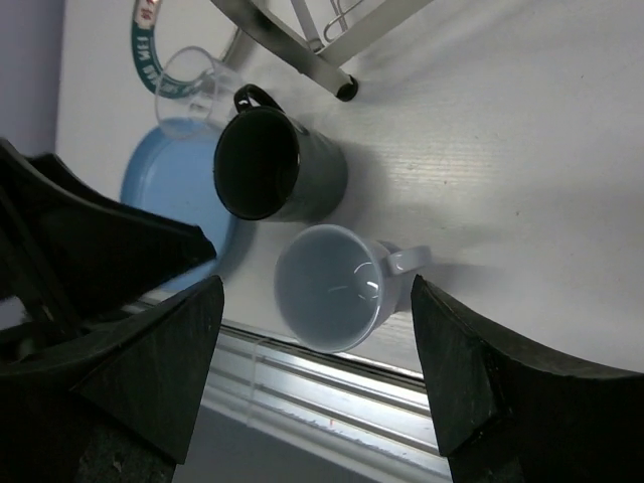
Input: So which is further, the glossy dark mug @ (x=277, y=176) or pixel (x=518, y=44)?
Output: glossy dark mug @ (x=277, y=176)
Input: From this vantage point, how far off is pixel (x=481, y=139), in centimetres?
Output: 31
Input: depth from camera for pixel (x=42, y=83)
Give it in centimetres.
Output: 65
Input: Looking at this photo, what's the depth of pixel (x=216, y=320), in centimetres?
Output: 14
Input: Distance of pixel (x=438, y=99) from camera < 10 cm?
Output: No
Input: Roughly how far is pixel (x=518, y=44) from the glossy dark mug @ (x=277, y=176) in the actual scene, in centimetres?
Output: 23
